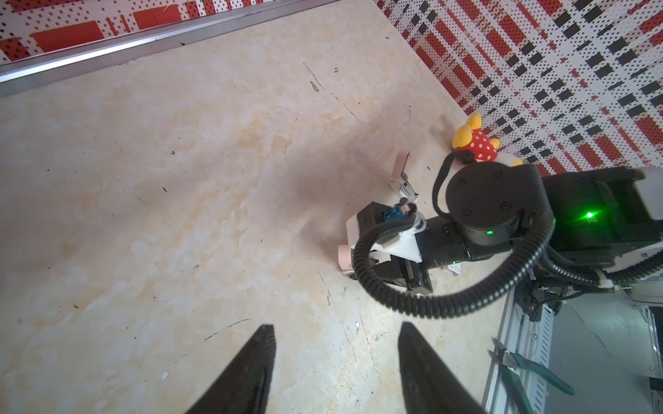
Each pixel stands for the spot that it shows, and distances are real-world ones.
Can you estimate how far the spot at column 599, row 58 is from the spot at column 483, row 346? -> About 0.62 m
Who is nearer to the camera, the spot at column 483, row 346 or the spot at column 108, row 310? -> The spot at column 108, row 310
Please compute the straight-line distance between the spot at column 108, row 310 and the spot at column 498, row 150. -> About 0.92 m
